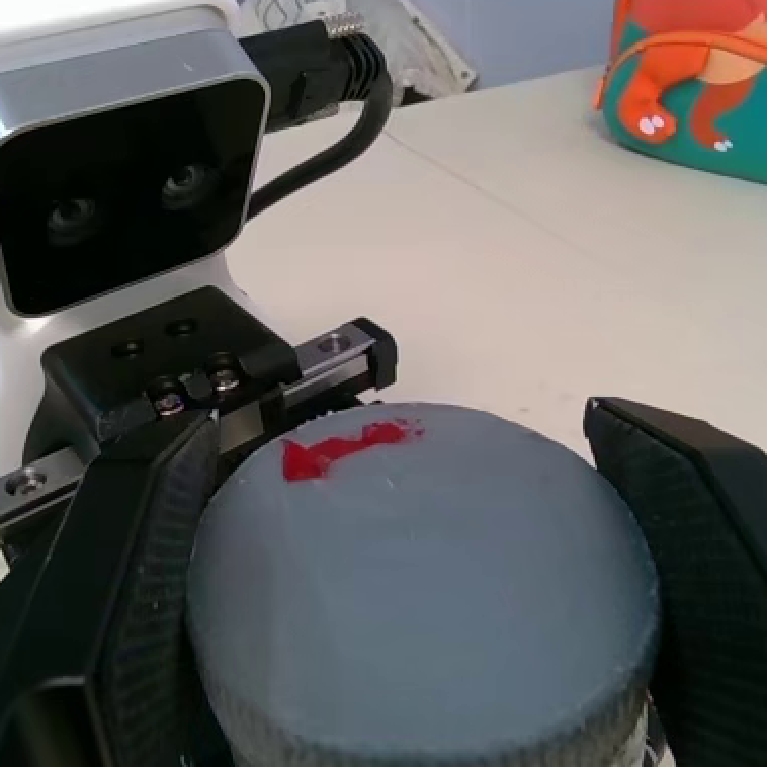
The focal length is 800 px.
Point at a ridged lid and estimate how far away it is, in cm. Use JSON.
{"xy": [413, 581], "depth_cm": 8.0}
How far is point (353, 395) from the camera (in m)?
0.163
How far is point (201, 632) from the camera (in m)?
0.077
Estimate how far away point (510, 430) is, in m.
0.099
